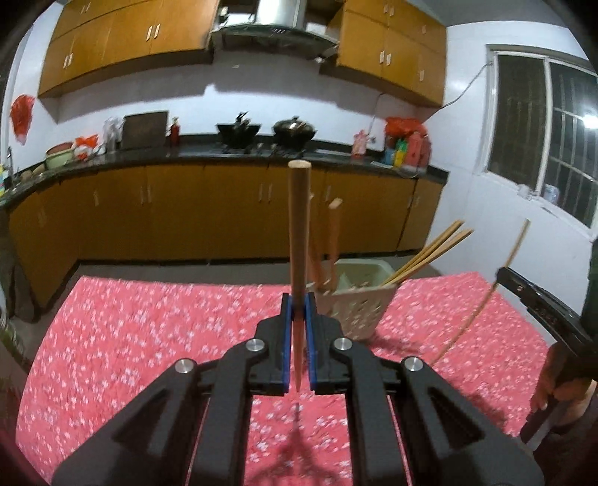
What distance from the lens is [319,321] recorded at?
0.314 ft

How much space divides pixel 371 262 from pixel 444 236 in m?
0.127

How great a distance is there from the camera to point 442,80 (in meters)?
1.402

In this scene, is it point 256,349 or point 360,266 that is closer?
point 256,349

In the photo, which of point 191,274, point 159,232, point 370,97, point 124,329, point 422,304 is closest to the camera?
point 124,329

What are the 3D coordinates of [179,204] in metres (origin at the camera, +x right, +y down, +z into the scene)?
(-0.723, -0.241, 1.263)

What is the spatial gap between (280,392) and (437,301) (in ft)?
1.868

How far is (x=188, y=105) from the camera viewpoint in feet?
4.637

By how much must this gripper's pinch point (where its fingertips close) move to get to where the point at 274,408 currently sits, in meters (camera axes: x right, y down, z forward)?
(-0.032, 0.186, 0.119)

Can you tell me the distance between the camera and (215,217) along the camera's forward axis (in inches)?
53.89

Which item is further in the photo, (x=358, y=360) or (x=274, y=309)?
(x=274, y=309)

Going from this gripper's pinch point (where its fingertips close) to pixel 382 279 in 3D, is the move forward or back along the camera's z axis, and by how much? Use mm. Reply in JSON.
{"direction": "forward", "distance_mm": 199}

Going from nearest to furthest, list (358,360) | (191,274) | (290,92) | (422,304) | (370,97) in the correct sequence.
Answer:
(358,360), (422,304), (191,274), (290,92), (370,97)

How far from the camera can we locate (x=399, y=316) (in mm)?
441

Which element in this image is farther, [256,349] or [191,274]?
[191,274]

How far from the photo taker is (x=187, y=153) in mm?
1214

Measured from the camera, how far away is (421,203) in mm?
1740

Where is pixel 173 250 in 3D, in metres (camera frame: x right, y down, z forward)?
(-0.847, 0.045, 1.398)

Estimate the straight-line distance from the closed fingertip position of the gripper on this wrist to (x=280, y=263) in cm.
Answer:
156.1

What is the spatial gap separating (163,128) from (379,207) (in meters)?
1.804

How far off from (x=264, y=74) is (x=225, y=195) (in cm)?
107.9

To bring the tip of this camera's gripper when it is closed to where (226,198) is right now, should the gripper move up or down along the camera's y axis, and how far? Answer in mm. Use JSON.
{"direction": "up", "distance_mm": 310}

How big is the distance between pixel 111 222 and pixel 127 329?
1309 millimetres

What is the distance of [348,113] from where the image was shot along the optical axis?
5.817 feet

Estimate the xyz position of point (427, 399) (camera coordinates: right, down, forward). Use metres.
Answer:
(0.039, 0.047, 0.050)

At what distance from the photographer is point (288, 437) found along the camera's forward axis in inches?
8.39

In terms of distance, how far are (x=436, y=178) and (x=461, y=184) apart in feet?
0.766
